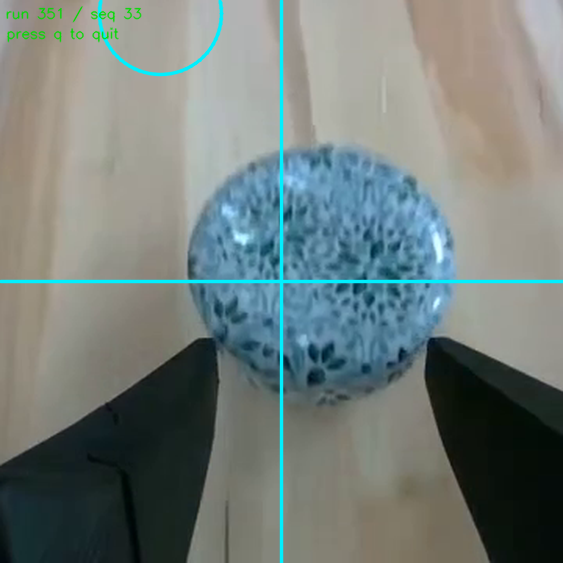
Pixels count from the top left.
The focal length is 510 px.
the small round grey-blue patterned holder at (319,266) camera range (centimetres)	10
